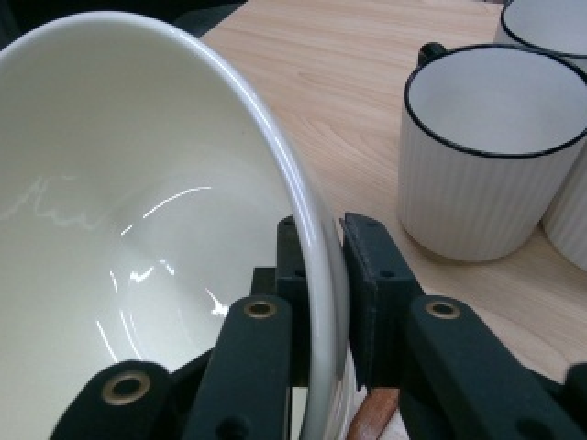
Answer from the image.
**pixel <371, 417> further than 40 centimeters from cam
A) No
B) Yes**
A

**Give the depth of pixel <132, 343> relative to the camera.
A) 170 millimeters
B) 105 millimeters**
A

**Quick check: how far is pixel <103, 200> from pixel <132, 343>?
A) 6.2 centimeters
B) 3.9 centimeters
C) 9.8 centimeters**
A

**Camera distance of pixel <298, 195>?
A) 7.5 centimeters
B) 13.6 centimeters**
A

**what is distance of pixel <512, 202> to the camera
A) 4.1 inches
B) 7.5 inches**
B

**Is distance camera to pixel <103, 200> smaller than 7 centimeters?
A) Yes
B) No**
B

